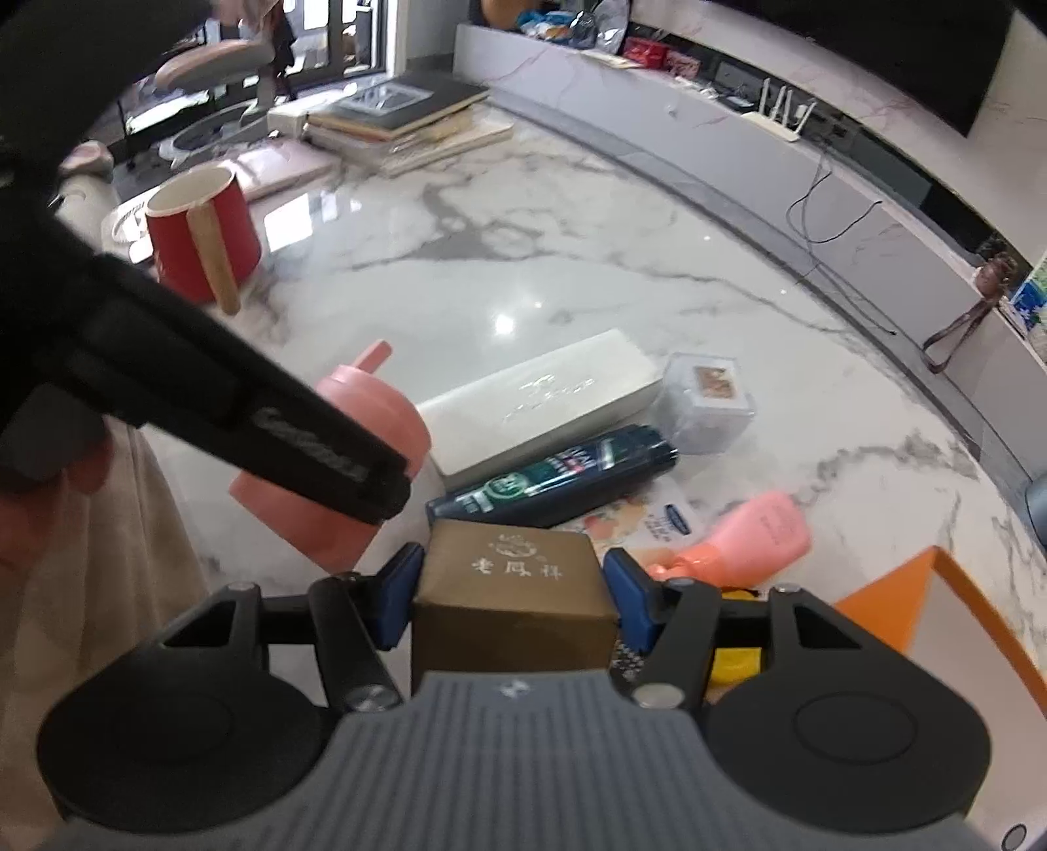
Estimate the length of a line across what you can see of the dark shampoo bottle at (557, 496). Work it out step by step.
Real size ≈ 3.6 cm
Edge pixels: (543, 457), (567, 520)
Size in pixels = √((567 - 543)² + (520 - 457)²) = 67 px
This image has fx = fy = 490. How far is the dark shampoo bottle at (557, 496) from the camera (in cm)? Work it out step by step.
Distance from the camera = focal length × real size / size in pixels = 490 × 3.6 / 67 = 26.3 cm
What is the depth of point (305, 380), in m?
0.307
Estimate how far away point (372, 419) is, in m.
0.175
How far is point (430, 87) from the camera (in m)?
0.535
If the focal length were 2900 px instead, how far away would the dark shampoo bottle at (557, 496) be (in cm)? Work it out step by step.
Distance from the camera = focal length × real size / size in pixels = 2900 × 3.6 / 67 = 155.8 cm
